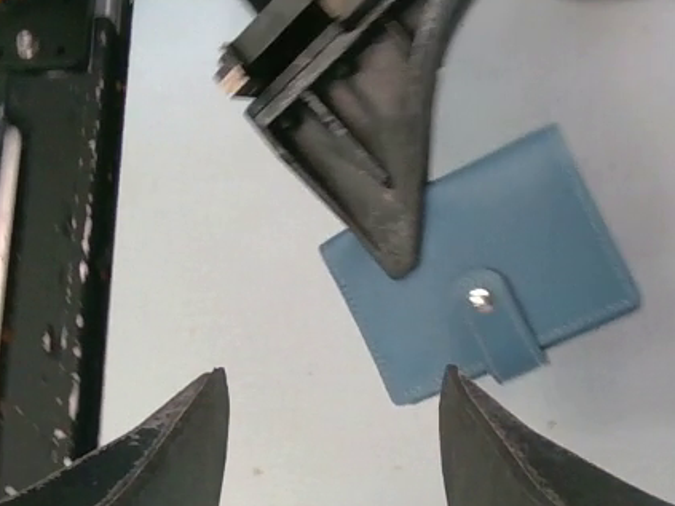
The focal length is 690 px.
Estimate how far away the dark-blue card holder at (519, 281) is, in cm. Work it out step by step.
True size ≈ 9.9 cm
Opposite edges: (363, 336), (599, 217)
Apparent size = √((599 - 363)² + (336 - 217)²) = 264 px
Distance from the camera = focal length · true size / apparent size = 690 · 9.9 / 264 = 25.9 cm
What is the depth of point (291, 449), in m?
0.372
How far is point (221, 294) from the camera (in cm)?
39.7
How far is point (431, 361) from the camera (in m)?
0.269
